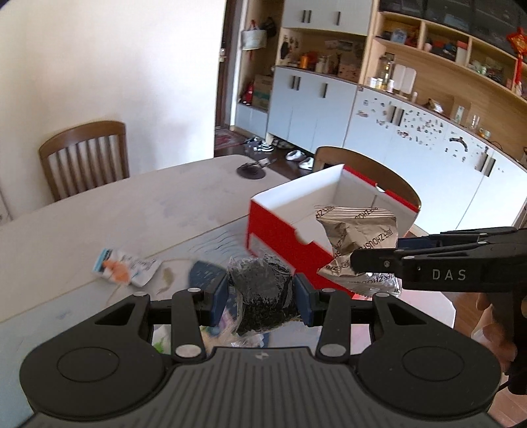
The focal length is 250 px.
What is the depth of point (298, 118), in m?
2.357
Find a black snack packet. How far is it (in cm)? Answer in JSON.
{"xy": [262, 282], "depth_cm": 14.1}
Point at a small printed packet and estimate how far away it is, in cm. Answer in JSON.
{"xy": [121, 268], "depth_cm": 35.0}
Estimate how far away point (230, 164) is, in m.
0.703
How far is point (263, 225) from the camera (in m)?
0.378
